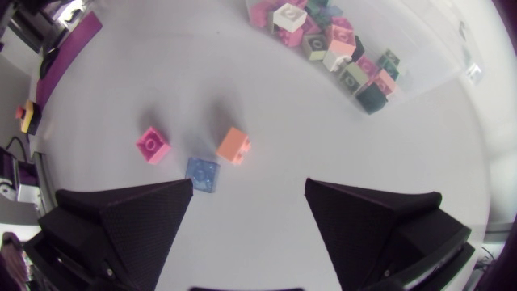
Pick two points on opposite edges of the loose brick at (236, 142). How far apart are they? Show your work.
Physical size ≈ 3.1 cm
Edge pixels: (227, 159), (243, 132)
Size in pixels = sqrt((243 - 227)^2 + (159 - 132)^2) = 31 px
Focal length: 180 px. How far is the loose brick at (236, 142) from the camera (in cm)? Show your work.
Distance from the camera = focal length * physical size / size in pixels = 180 * 3.1 / 31 = 18.0 cm
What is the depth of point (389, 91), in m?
0.186
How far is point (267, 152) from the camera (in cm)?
20.7
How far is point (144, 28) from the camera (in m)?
0.272
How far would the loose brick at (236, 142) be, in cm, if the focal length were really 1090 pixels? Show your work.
Distance from the camera = focal length * physical size / size in pixels = 1090 * 3.1 / 31 = 109.0 cm
